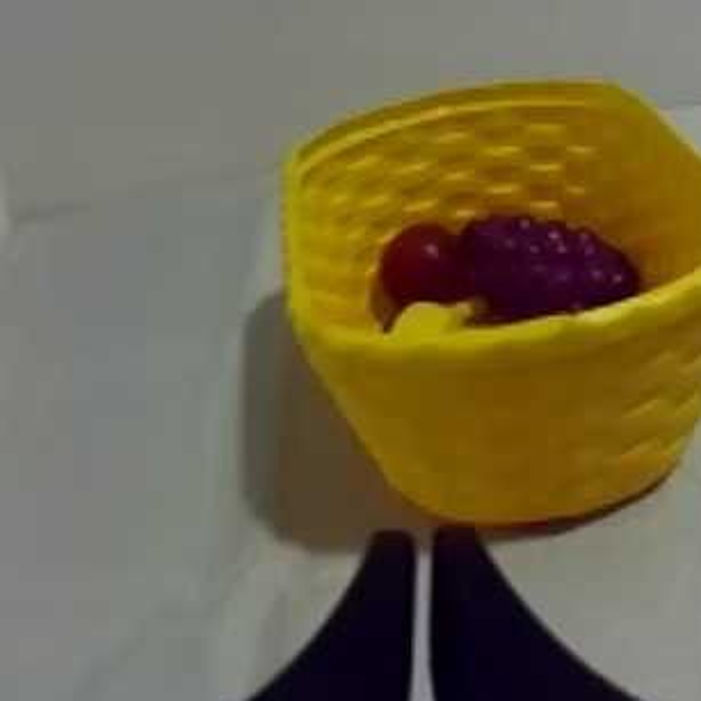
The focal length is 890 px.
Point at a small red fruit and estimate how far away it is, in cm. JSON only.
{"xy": [425, 277], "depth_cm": 47.1}
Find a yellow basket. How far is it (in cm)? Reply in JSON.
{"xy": [521, 421], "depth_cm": 31.2}
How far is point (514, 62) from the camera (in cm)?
65.8
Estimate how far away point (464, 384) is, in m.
0.299
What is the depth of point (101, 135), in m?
0.688
